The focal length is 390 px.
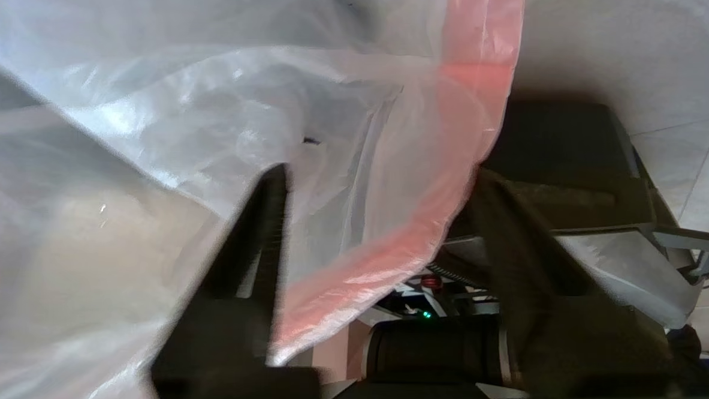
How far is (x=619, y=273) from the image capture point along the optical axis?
42.6cm

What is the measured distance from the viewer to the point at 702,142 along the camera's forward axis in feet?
1.985

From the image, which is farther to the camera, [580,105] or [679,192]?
[679,192]

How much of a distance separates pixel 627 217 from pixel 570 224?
62 millimetres

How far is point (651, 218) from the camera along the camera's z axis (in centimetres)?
37.4

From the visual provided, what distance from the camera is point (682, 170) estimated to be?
67.8 centimetres

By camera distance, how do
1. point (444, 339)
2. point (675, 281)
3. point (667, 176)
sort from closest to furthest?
point (444, 339) → point (675, 281) → point (667, 176)

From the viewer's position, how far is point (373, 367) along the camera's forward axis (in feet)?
1.367

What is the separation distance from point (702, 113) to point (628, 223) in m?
0.324

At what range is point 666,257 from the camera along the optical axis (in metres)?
0.437

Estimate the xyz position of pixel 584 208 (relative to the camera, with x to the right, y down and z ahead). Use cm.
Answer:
(21.9, 0.8, 36.9)

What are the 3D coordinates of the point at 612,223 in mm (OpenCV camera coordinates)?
(245, 23, 367)

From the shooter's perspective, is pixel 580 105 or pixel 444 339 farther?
pixel 580 105

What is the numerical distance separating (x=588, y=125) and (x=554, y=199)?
15.7 cm

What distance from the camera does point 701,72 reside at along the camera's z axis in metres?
0.479

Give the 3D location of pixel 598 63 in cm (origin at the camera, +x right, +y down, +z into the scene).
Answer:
(30.0, -16.8, 47.3)

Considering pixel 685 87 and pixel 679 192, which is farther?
pixel 679 192

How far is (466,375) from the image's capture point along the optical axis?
1.258 ft

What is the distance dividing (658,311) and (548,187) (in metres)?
0.317

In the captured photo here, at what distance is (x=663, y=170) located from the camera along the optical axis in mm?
686

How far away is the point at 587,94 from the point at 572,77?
46 mm

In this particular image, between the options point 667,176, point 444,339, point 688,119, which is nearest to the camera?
point 444,339

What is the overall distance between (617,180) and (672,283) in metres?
0.201
